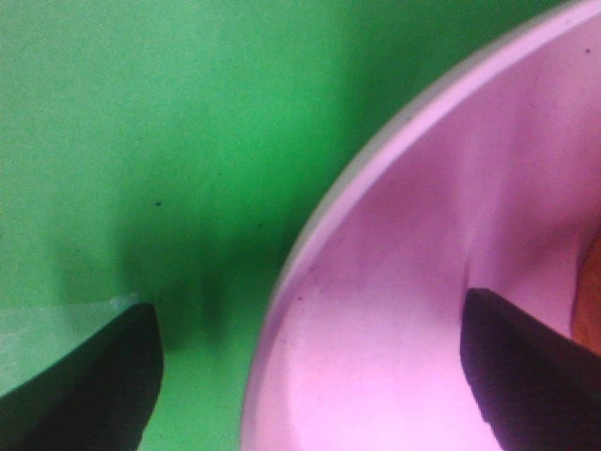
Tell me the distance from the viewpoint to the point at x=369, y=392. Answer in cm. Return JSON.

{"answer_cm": 12.4}

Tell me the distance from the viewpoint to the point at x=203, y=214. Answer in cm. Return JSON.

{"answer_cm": 10.6}

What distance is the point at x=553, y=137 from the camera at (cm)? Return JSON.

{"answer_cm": 10.7}

